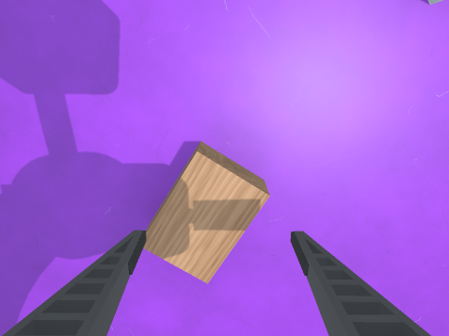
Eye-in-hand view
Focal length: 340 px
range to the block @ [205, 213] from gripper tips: 5.2 cm
